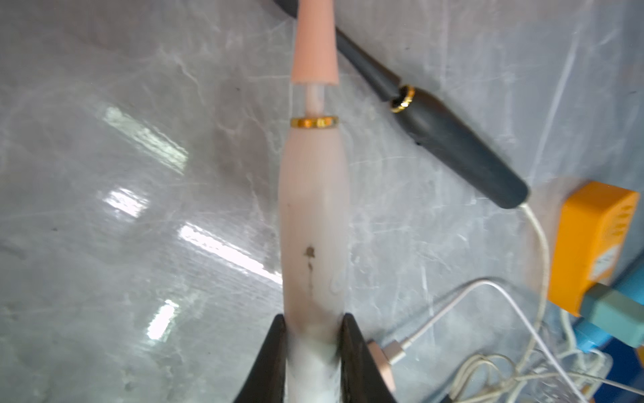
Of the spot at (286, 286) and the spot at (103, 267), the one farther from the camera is the spot at (103, 267).
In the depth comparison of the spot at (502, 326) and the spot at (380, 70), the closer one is the spot at (380, 70).
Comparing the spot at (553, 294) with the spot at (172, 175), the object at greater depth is the spot at (553, 294).
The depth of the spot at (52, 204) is 10.0 centimeters.
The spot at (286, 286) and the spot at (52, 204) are 11.3 centimeters apart.
